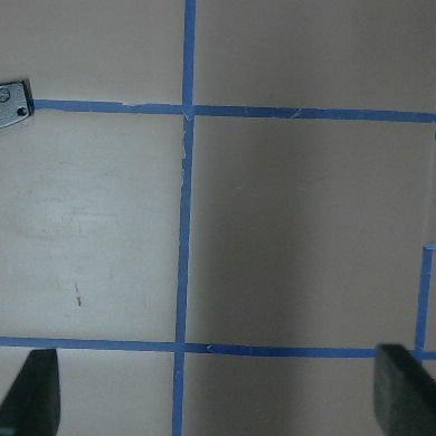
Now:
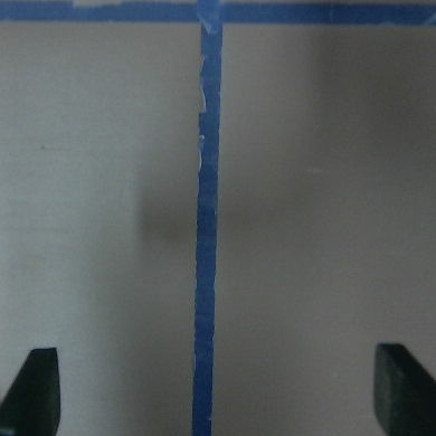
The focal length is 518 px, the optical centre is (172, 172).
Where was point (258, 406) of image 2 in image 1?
[210, 306]
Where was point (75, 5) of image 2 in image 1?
[123, 104]
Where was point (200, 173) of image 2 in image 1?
[182, 188]
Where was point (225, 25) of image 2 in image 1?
[195, 116]
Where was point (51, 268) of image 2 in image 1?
[107, 234]
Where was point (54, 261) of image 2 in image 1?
[108, 230]
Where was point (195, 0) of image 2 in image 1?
[181, 103]
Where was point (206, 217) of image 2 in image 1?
[185, 209]
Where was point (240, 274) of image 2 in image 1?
[202, 238]
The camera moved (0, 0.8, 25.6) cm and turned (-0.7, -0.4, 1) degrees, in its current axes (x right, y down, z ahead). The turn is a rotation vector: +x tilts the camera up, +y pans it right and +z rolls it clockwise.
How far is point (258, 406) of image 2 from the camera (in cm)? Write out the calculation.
In image 1: (210, 306)
Lens distortion: small
Corrected for the turn = (210, 306) rotated by (0.7, 0.4, -1) degrees = (216, 299)
Parallax in y = 299 - 406 = -107 px
Pixels from centre = 299 - 172 = 127 px
Depth = (focal length * move down - pixels from centre * move ahead) / parallax = (518 * 0.8 - 127 * 25.6) / (-107) = (414.4 - 3251.2) / (-107) = -2836.8 / (-107) = 26.5 cm
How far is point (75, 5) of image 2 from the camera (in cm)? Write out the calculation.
In image 1: (123, 104)
Lens distortion: small
Corrected for the turn = (123, 104) rotated by (0.7, 0.4, -1) degrees = (125, 98)
Parallax in y = 98 - 5 = 93 px
Pixels from centre = 98 - 172 = -74 px
Depth = (focal length * move down - pixels from centre * move ahead) / parallax = (518 * 0.8 - (-74) * 25.6) / 93 = (414.4 - (-1894.4)) / 93 = 2308.8 / 93 = 24.8 cm
